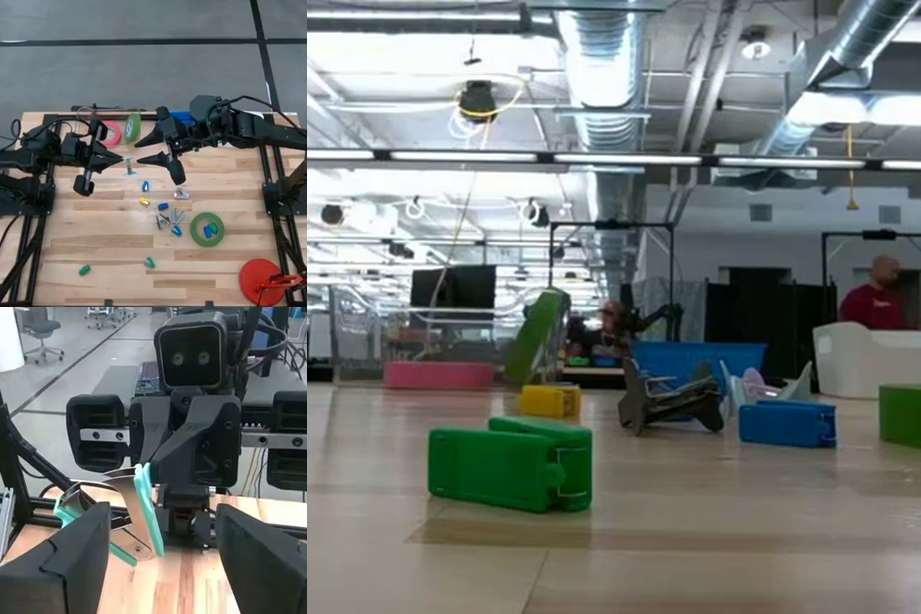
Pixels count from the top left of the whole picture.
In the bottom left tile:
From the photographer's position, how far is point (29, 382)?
155.87 inches

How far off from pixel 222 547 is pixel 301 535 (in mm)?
643

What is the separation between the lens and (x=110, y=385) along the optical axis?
4.053 feet

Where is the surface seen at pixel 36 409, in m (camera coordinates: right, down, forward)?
(-1.278, -0.550, 3.199)

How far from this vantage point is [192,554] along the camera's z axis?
2.056 ft

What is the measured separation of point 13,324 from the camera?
402.6 centimetres

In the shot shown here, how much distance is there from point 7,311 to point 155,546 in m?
4.671

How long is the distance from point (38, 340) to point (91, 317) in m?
1.769

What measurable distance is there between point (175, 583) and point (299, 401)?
0.468 metres

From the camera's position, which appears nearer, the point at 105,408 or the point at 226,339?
the point at 226,339

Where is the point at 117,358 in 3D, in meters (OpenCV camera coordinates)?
(-0.577, -1.638, 4.794)

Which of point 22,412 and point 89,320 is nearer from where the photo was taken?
point 22,412

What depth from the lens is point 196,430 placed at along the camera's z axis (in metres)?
0.171

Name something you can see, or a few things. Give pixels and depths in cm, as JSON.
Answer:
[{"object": "stapler remover", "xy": [146, 513], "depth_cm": 13.9}]

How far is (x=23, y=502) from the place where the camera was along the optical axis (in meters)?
0.657

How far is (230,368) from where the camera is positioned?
0.217 m

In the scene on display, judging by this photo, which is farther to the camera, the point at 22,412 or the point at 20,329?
the point at 20,329

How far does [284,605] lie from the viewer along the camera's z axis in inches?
2.62
